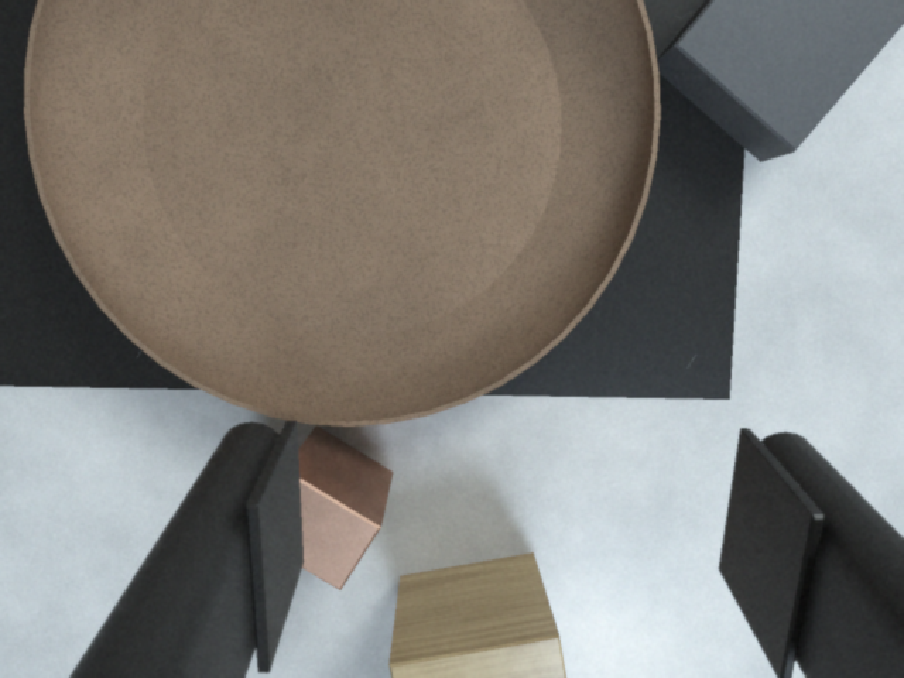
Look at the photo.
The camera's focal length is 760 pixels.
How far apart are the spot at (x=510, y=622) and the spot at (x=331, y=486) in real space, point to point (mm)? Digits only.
79

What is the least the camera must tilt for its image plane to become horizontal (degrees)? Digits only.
6

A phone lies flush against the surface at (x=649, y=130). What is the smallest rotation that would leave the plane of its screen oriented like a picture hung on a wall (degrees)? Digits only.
18

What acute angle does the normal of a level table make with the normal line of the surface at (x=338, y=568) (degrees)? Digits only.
0

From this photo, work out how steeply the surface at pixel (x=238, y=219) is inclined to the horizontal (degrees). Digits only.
0

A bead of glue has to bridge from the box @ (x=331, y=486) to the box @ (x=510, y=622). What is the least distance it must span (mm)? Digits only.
28

